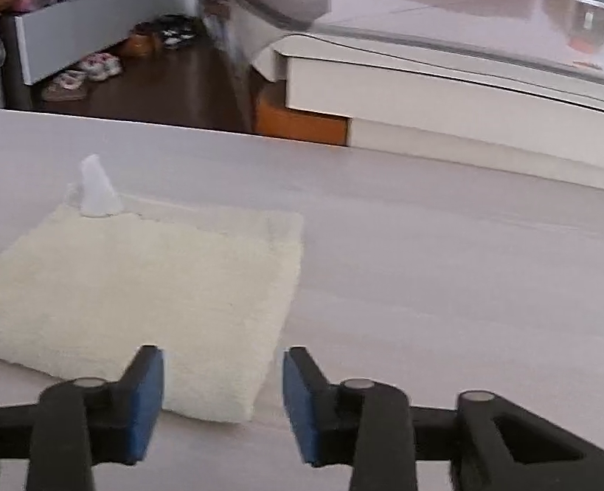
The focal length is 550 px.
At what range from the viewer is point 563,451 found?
0.073 metres

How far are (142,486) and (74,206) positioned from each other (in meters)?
0.183

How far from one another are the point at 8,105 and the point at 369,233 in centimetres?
229.1

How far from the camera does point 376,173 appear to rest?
0.379 m

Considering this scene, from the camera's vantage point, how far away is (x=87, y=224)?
0.280 metres

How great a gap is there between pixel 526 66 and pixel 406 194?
0.123m

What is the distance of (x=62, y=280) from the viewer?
0.245 m

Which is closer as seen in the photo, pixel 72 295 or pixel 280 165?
pixel 72 295

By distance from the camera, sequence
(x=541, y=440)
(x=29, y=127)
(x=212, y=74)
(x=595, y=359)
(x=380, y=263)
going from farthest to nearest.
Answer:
1. (x=212, y=74)
2. (x=29, y=127)
3. (x=380, y=263)
4. (x=595, y=359)
5. (x=541, y=440)

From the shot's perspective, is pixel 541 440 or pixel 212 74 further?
pixel 212 74

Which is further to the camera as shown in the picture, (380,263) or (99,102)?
(99,102)

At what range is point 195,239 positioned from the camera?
0.277 meters

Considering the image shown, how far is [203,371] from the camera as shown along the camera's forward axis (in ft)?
0.691

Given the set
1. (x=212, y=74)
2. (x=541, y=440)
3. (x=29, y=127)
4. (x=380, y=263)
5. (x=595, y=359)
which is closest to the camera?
(x=541, y=440)

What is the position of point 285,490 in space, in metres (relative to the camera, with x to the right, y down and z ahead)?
(-0.004, 0.084, 0.175)

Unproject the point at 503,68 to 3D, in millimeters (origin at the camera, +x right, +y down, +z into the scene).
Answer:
(139, -117, 340)

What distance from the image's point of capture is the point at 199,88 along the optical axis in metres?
2.422

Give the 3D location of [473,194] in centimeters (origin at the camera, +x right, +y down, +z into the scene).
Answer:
(11.9, -3.4, 36.3)

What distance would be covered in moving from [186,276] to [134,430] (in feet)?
0.538

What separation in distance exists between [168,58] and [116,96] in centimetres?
60.8

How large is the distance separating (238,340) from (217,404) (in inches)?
1.44

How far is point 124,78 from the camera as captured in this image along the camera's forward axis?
2.516m

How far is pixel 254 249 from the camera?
0.899 ft
